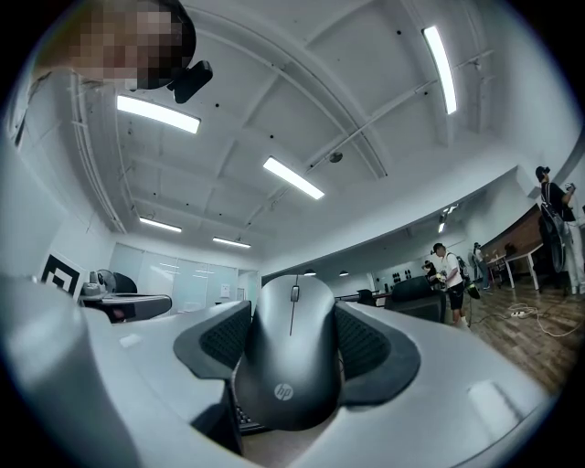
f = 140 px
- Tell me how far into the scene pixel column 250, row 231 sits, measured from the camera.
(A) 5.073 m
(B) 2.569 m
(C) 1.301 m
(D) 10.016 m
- (A)
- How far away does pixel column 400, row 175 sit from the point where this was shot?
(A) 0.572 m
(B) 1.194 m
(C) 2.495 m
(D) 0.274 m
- (C)
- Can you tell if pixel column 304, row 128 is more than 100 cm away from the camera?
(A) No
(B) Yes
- (B)
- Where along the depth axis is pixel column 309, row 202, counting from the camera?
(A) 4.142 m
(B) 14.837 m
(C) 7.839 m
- (A)
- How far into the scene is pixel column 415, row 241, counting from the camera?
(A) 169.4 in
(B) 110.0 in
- (A)
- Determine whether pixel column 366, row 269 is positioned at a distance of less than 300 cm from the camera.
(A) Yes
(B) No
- (B)
